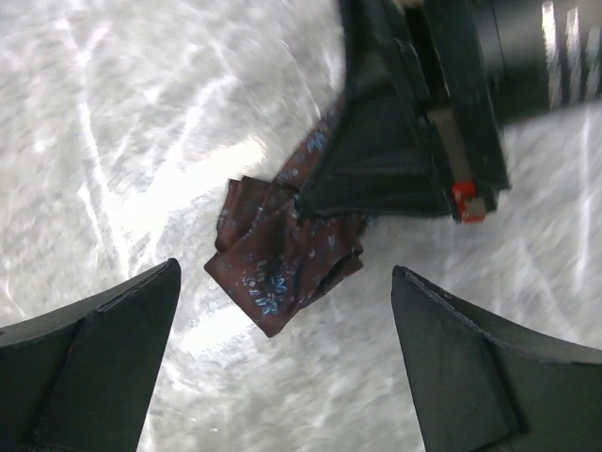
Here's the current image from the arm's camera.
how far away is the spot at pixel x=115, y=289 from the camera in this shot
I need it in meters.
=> Close to 0.111 meters.
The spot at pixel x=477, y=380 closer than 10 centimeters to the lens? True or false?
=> true
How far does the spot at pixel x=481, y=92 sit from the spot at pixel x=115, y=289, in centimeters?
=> Straight line: 12.3 centimeters.
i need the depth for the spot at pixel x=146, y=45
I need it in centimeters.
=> Looks like 20.9 centimeters.
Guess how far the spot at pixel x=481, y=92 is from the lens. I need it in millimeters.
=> Approximately 105 millimeters.
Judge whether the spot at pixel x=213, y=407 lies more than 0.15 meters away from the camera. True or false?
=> true
